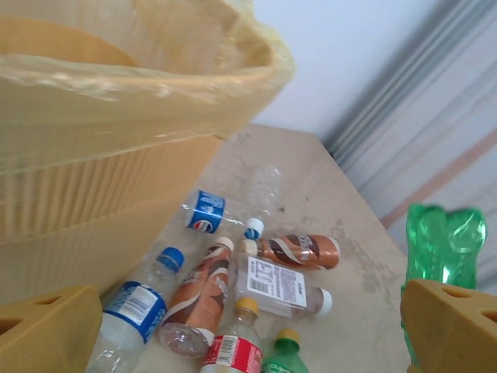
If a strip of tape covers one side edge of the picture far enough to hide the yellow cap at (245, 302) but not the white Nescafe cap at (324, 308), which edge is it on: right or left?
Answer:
left
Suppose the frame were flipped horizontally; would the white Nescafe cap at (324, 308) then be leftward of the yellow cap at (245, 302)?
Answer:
yes
